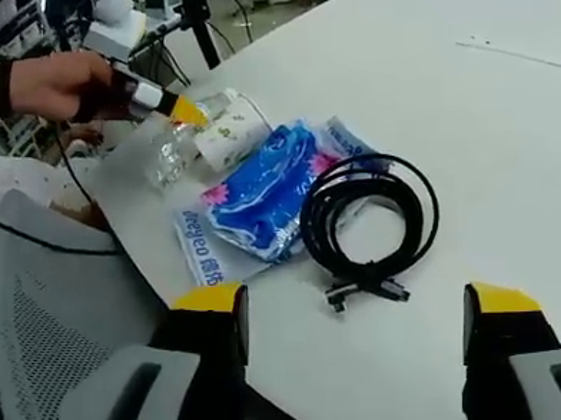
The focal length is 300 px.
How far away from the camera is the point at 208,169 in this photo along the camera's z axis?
376 mm

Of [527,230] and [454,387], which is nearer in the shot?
[454,387]

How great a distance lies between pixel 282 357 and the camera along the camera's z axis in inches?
8.27

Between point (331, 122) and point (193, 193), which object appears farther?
point (193, 193)

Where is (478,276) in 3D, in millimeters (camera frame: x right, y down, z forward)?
(145, 58, 192)

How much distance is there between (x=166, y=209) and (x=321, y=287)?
21.6cm

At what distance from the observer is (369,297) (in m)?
0.22

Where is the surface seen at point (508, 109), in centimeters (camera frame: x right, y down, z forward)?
(27.5, -11.5, 27.5)

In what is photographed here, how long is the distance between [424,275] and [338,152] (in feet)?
0.48

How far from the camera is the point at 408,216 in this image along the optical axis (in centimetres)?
23.6

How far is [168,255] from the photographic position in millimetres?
308

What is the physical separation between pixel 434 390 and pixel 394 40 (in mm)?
541

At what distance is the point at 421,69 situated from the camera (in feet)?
1.24

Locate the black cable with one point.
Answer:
(369, 219)

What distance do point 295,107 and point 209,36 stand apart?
0.44 m

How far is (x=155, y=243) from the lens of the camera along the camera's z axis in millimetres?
325

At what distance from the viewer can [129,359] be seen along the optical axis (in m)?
0.07

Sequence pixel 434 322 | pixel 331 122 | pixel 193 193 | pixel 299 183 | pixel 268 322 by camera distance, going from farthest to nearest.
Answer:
pixel 193 193, pixel 331 122, pixel 299 183, pixel 268 322, pixel 434 322
